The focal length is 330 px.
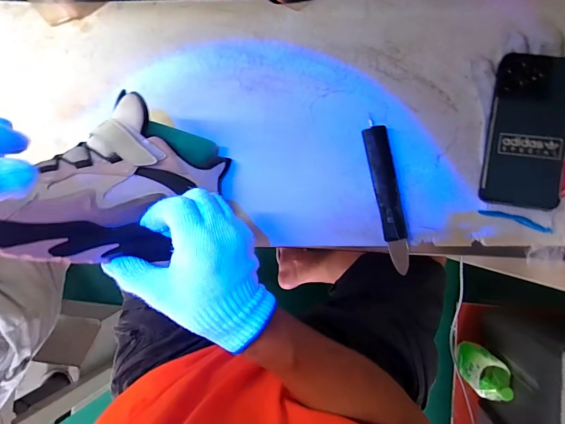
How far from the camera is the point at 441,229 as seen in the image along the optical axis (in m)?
0.369

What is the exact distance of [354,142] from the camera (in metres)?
0.384

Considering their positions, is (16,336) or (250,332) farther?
(16,336)

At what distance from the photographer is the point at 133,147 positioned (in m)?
0.331

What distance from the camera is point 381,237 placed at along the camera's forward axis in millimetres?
368

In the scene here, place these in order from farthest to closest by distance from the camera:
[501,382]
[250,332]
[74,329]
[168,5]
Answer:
[74,329], [501,382], [168,5], [250,332]

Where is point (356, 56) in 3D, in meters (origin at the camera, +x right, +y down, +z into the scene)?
(0.088, -0.183, 0.388)

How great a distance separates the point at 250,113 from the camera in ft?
1.330

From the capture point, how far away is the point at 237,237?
297 mm

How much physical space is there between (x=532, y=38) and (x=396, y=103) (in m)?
0.159

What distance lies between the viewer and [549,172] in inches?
12.88

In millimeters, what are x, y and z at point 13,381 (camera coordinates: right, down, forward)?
(-527, 335, 707)

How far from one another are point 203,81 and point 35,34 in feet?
0.745

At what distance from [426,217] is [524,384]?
0.622 metres

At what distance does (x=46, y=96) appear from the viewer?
44.8 cm

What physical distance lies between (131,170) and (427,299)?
48.5cm

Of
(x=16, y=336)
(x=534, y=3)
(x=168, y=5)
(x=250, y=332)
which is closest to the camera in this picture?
(x=250, y=332)

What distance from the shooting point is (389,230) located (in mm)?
363

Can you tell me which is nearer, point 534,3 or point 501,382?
point 534,3

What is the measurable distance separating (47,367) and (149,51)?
962mm

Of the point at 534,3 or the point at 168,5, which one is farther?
the point at 168,5

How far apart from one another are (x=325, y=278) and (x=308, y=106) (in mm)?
519

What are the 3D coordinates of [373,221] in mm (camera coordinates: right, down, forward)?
(105, 11, 373)
